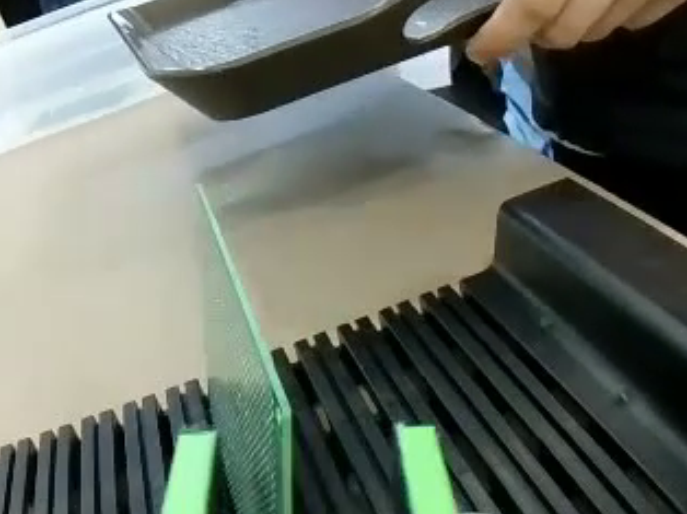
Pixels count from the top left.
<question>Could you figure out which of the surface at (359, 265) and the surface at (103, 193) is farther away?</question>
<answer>It's the surface at (103, 193).</answer>
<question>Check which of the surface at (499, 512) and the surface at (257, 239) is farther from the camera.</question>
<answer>The surface at (257, 239) lies farther out.</answer>
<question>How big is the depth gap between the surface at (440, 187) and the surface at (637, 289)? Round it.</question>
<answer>Roughly 0.20 metres.</answer>
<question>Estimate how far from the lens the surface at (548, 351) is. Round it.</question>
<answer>It's 0.23 metres away.</answer>
